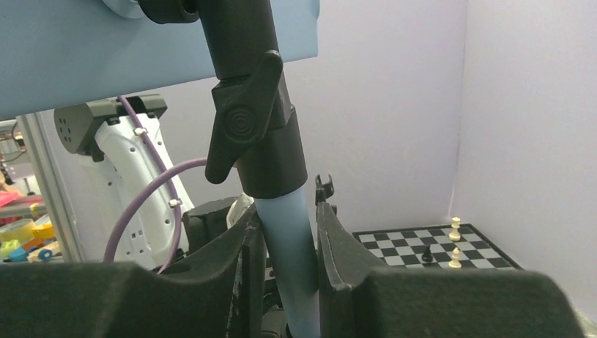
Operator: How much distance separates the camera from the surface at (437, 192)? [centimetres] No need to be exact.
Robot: 91 cm
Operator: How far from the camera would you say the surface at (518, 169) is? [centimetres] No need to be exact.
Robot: 67 cm
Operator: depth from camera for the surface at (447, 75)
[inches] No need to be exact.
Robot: 32 in
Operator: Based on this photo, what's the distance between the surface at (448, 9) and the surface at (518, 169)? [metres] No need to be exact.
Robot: 0.41 m
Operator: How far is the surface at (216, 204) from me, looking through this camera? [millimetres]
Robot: 324 mm
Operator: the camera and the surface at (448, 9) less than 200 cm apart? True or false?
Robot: true
